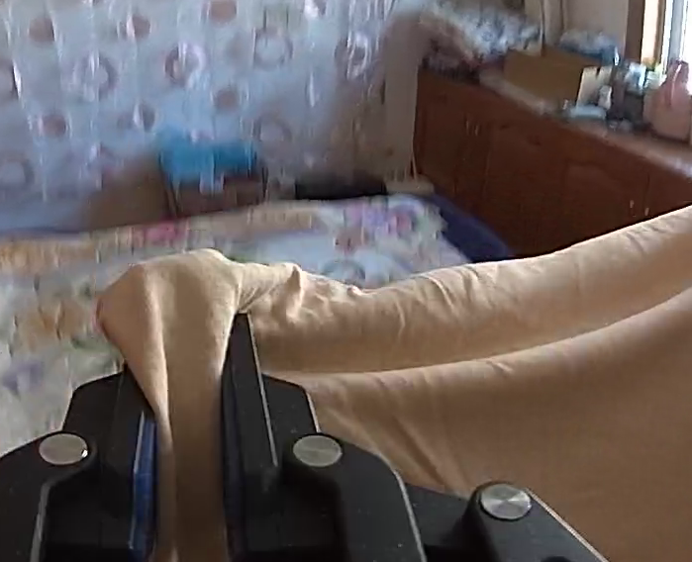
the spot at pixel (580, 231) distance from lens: 1.7 m
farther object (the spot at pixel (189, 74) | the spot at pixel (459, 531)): the spot at pixel (189, 74)
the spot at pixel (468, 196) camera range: 2.1 m
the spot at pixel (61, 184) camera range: 1.8 m
